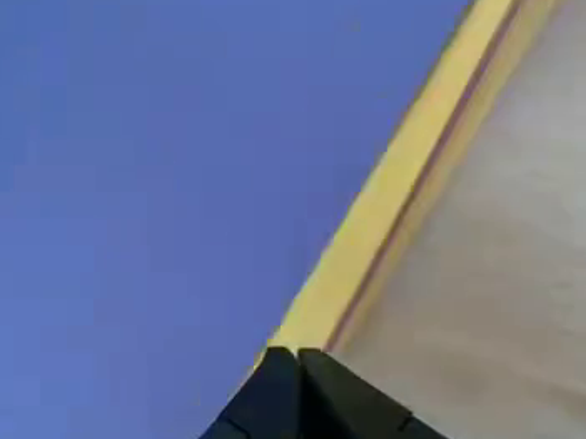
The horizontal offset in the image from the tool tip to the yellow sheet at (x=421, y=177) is 28 mm right.
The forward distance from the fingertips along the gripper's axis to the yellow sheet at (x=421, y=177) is 30 mm.
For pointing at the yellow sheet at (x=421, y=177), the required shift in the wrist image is up.
